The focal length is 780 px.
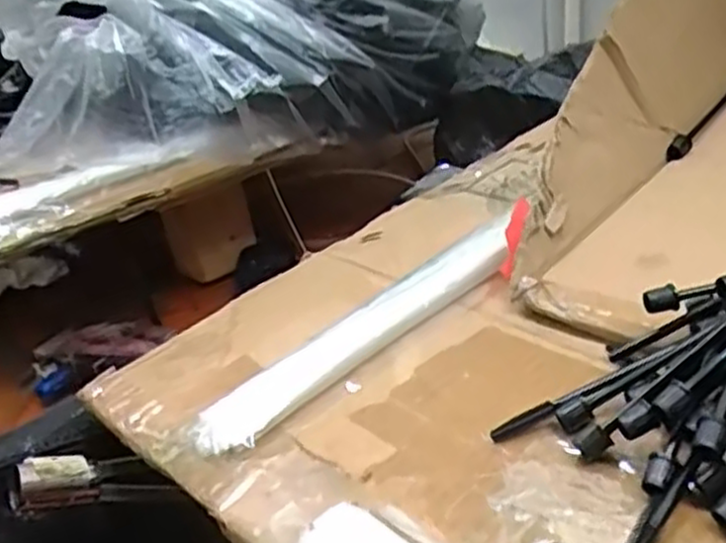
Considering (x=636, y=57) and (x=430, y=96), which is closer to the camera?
(x=636, y=57)

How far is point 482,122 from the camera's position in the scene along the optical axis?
71.0 centimetres

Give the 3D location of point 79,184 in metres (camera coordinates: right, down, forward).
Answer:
(-0.221, -0.068, 0.617)

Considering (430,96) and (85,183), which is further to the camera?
(430,96)

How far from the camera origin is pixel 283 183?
3.000ft

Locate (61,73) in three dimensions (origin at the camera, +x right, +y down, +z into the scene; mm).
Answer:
(-227, -149, 597)

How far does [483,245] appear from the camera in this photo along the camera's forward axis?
15.78 inches

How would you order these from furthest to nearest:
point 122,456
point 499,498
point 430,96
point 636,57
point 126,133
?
point 430,96 > point 126,133 > point 636,57 > point 122,456 > point 499,498

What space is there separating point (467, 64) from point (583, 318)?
448mm

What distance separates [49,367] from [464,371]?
415 millimetres

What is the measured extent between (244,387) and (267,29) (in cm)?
38.1

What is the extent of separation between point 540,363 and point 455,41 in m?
0.440

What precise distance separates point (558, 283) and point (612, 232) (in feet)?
0.156

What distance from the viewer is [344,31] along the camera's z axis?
64.1cm

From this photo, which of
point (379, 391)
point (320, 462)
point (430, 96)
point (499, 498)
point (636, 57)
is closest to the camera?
point (499, 498)

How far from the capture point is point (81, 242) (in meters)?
0.786

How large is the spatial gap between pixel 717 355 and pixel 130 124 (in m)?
0.467

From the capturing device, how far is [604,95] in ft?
1.402

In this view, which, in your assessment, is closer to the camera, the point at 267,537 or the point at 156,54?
the point at 267,537

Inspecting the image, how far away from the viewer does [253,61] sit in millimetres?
615

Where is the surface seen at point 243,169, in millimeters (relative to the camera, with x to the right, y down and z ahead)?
(-100, -86, 661)

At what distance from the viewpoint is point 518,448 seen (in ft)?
0.941

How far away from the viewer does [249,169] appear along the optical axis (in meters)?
0.667
